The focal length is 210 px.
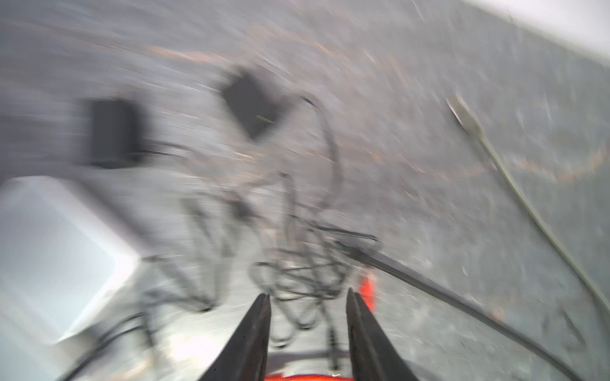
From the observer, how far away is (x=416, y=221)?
20.9cm

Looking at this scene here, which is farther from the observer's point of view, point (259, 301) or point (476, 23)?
point (476, 23)

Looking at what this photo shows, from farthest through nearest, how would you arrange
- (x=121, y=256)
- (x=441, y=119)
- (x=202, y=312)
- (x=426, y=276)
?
(x=441, y=119), (x=426, y=276), (x=202, y=312), (x=121, y=256)

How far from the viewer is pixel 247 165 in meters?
0.201

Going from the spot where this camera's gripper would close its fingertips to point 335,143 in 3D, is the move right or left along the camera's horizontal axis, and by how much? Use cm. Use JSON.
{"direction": "right", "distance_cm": 2.9}

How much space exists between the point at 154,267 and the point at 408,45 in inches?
12.65

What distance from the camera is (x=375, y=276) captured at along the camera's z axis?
198 mm

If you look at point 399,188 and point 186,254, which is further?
point 399,188

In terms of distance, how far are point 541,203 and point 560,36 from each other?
194 mm

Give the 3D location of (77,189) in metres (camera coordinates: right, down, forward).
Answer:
(-0.194, 0.005, 0.180)

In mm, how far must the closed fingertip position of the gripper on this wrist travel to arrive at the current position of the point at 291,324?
114

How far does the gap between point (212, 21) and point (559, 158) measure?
1.284 feet

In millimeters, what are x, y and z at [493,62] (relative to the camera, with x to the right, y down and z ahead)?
(207, -127, 239)

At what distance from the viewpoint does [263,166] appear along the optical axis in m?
0.202

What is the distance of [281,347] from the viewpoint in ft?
0.604

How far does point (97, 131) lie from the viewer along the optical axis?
16.9 cm

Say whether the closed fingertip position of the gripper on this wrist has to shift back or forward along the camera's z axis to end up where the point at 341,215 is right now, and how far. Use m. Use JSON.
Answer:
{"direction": "forward", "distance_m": 0.109}

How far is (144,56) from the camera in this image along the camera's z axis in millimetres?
206

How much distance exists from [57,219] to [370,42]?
0.313m

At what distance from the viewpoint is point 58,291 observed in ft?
0.512

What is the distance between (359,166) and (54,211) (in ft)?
0.821

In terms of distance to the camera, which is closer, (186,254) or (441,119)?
(186,254)

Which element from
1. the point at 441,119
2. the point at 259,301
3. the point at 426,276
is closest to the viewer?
the point at 259,301

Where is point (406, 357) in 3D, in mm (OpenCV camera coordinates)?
(88, 147, 192)

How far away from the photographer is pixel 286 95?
21.3 centimetres

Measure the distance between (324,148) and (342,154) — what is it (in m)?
0.019

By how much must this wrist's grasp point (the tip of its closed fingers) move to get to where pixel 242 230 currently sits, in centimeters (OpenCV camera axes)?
(-5.8, -1.1, 9.9)
